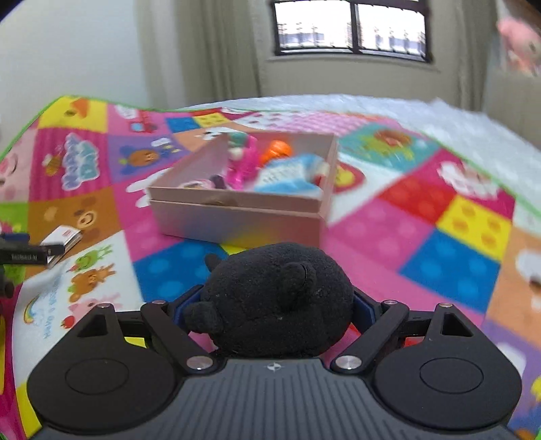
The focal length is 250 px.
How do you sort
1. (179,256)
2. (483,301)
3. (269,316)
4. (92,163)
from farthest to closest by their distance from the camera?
(92,163)
(179,256)
(483,301)
(269,316)

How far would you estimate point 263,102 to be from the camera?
1019 mm

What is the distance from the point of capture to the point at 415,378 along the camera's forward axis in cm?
4.6

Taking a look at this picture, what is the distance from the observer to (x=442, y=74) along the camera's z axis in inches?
54.18

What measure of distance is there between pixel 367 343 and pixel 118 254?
0.288 metres

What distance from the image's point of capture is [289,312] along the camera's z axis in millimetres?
100

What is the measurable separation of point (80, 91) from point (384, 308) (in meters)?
1.305

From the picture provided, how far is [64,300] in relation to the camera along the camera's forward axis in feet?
0.650

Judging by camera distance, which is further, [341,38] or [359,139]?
[341,38]

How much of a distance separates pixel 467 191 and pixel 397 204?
0.432ft

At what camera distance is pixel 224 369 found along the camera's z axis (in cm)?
5.4

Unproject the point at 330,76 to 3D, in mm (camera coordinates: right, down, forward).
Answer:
(427, -1183, 1654)

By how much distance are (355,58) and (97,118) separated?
5.943ft

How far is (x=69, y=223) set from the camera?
0.336 m

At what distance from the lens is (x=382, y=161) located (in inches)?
15.21

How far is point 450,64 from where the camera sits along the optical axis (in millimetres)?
1293

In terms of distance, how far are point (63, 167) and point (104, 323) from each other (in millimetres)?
521

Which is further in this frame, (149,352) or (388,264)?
(388,264)

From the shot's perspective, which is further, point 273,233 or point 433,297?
point 273,233

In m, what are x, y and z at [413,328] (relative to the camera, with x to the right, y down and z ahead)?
(0.052, 0.037, 0.080)

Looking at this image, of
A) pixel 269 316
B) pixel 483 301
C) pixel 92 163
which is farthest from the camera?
pixel 92 163

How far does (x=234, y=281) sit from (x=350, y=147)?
1.390 feet

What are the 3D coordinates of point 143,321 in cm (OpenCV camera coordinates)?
(-4.8, 3.3, 8.0)
